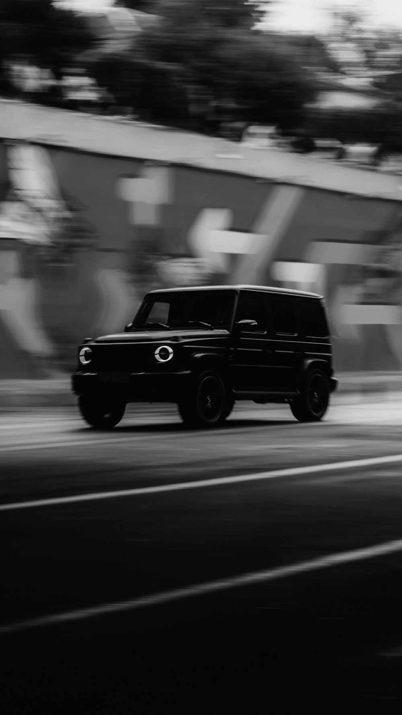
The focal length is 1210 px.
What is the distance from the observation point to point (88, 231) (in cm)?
2414

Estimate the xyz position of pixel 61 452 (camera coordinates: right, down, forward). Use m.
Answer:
(-1.32, 0.89, 11.47)

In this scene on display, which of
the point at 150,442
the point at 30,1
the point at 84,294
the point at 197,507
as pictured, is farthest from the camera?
the point at 30,1

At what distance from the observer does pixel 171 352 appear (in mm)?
13883

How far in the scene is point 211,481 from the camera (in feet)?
29.6

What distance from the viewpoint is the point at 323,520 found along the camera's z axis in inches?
281

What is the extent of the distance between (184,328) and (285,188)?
14014 millimetres

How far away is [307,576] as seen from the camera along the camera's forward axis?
551 cm

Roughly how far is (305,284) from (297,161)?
291 cm

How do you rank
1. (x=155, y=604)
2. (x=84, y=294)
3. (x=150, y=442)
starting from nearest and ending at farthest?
(x=155, y=604) → (x=150, y=442) → (x=84, y=294)

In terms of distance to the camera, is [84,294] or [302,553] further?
[84,294]

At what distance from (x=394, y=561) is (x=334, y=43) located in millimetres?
30480

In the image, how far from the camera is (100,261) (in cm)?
2433

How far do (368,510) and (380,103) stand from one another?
90.4ft

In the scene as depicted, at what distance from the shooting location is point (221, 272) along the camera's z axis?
26281 millimetres

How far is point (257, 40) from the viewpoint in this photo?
106 ft

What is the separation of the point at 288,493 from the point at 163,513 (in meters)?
1.27

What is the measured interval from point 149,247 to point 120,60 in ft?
21.1

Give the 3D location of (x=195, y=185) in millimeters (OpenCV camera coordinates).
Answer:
(-117, -3707, 26203)

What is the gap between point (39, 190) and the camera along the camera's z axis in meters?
23.3

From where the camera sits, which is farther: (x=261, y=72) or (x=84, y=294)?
(x=261, y=72)

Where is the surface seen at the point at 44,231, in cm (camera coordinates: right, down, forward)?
(-300, -242, 2328)
